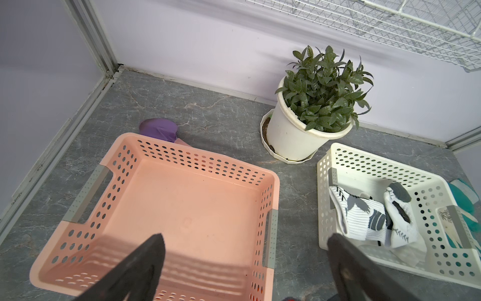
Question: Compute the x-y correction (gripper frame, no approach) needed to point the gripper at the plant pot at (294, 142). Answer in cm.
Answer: right: 11, down: 7

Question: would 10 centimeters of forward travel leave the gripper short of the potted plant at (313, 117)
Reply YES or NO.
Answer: YES.

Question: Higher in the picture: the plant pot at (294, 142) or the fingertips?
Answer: The plant pot at (294, 142).

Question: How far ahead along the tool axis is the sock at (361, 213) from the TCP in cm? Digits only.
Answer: 18

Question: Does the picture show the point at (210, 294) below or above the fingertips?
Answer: Below.

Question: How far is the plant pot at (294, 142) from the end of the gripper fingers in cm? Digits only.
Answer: 30

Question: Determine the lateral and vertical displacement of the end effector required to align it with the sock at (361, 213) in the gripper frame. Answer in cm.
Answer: right: 24, down: 18

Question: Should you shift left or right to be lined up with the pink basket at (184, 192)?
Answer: left

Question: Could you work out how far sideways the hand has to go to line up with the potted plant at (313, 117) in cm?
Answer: right: 13

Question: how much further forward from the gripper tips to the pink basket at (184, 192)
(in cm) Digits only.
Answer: 21

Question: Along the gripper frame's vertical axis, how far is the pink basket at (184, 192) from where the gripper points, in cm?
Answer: down: 15

